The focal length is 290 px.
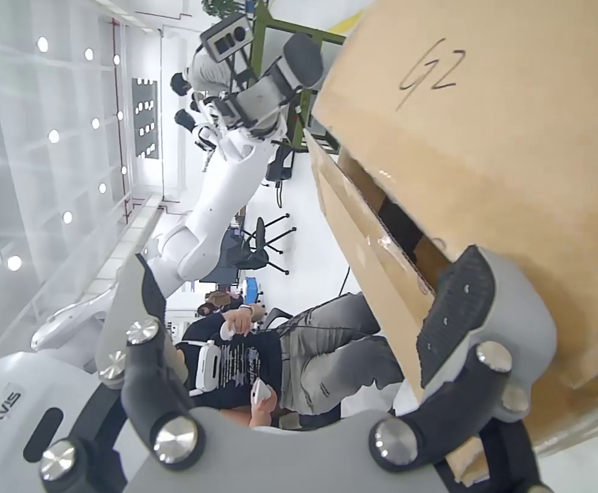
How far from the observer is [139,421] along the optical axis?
6.4cm

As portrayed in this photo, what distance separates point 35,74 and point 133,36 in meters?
2.156

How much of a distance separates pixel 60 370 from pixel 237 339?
0.824 m

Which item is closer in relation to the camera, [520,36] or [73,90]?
[520,36]

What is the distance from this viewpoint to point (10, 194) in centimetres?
398.0

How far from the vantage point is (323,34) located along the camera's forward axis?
58.31 inches

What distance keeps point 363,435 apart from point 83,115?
7033mm

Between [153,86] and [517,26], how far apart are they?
281.84 inches

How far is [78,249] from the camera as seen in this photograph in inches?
204.93

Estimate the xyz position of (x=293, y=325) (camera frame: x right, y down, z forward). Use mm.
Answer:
(-24, 323, 1198)

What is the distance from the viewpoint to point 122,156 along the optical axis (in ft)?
20.556

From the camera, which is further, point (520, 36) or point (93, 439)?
point (520, 36)

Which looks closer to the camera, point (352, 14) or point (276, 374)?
point (276, 374)

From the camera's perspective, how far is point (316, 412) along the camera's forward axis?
1030 millimetres

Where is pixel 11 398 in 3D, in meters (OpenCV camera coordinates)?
(-0.355, 0.188, 0.337)

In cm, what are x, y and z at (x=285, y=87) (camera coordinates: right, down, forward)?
(-1.7, -20.6, 36.8)

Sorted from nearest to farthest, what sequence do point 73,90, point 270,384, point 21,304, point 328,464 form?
point 328,464 → point 270,384 → point 21,304 → point 73,90

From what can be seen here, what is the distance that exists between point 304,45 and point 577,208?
0.347 meters

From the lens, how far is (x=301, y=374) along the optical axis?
1.077 metres

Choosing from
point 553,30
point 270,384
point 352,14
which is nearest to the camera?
point 553,30

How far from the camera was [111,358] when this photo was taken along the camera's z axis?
7.9 centimetres

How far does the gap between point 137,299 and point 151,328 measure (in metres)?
0.016

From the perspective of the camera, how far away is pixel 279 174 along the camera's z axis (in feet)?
11.290
